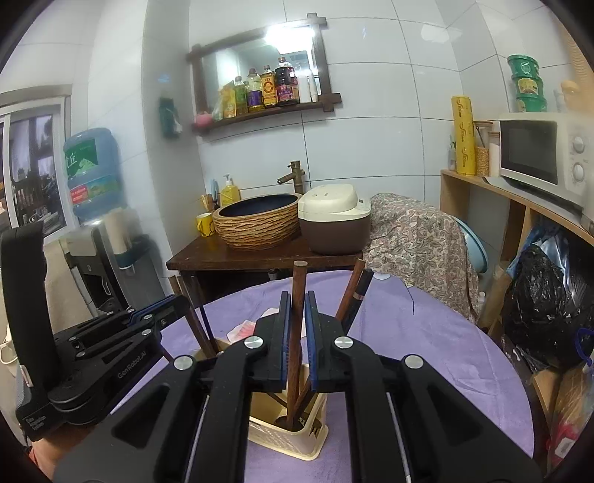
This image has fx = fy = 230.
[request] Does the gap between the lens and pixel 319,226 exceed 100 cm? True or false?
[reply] False.
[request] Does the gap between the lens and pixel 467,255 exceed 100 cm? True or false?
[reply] False.
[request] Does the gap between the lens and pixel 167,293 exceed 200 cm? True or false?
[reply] False.
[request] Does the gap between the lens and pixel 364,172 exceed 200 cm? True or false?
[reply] False.
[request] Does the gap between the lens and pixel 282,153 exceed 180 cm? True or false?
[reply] False.
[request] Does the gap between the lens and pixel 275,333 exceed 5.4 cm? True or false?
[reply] True.
